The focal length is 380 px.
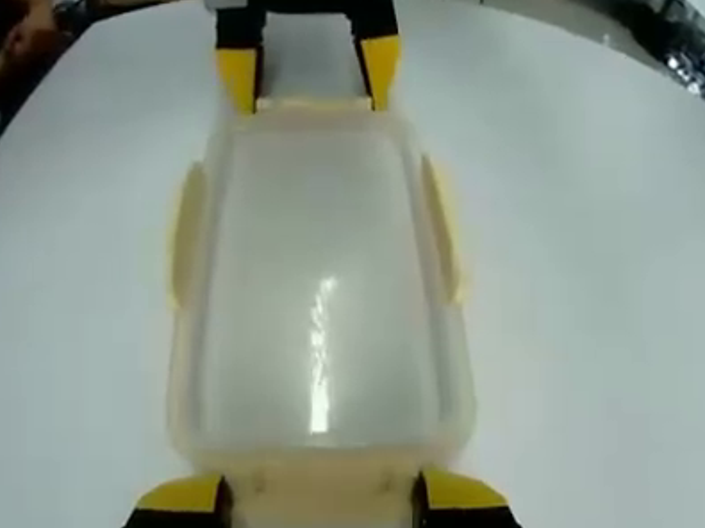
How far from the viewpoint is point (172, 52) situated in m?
0.25

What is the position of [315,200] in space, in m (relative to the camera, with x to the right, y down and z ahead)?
(-0.017, -0.030, 0.175)

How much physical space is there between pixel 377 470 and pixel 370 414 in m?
0.02

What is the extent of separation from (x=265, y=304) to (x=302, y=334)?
0.02m

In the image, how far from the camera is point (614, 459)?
12.4cm

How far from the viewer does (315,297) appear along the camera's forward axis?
5.91 inches

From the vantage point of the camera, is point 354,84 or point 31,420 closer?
point 31,420

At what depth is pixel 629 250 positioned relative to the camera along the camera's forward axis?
7.17 inches

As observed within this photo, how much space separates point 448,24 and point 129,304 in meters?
0.35

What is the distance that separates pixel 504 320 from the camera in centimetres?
15.3

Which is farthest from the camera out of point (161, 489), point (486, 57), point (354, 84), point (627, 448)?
point (486, 57)

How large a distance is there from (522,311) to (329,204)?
101 millimetres

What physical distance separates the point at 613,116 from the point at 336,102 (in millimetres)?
250

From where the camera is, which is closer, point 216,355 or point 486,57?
point 216,355

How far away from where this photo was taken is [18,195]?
16.9cm

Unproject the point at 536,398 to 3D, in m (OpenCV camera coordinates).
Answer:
(0.077, 0.054, 0.137)

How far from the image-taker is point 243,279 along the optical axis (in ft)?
0.50

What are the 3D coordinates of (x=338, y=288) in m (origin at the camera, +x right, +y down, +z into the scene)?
(-0.006, 0.010, 0.153)

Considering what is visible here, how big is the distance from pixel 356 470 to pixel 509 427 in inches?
2.53

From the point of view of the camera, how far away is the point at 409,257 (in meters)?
0.17

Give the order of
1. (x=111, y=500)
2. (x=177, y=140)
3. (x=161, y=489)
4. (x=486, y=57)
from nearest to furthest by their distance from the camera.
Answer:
1. (x=161, y=489)
2. (x=111, y=500)
3. (x=177, y=140)
4. (x=486, y=57)

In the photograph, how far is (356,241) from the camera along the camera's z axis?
0.546 feet

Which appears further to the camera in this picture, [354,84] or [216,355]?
[354,84]
